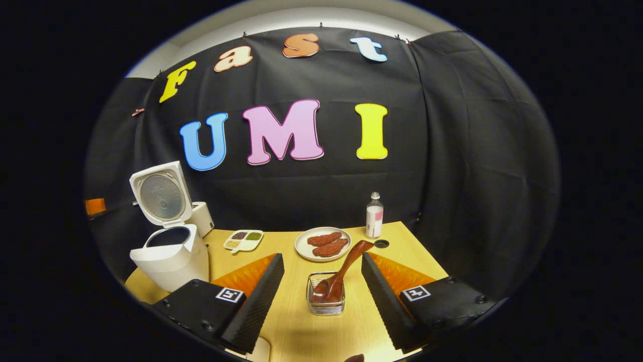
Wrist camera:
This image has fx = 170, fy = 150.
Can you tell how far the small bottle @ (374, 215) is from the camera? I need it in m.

0.522 m

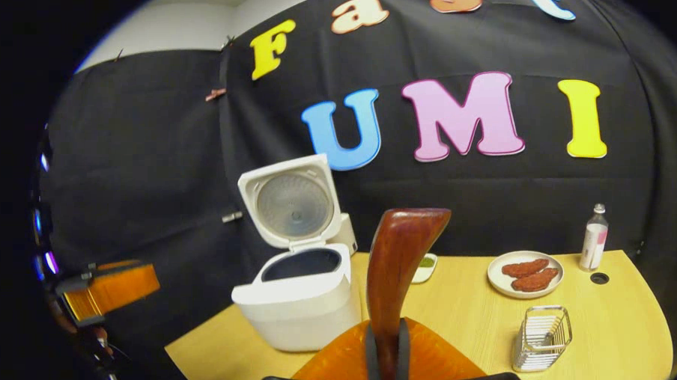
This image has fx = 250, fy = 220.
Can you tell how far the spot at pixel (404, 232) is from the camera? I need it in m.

0.095 m

